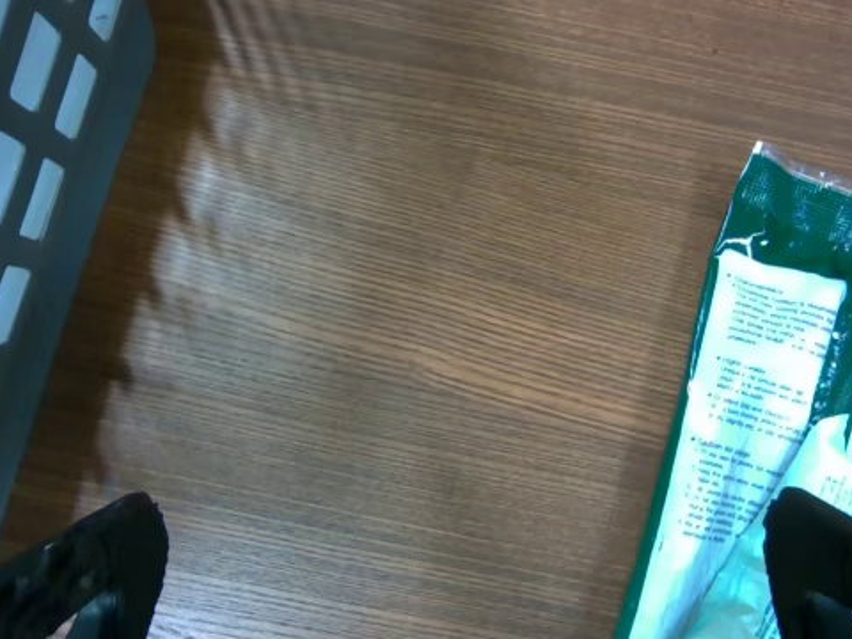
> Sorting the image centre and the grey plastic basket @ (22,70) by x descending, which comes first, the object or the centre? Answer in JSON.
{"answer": "the centre"}
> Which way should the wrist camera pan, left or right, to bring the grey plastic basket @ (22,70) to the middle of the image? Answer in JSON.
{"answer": "left"}
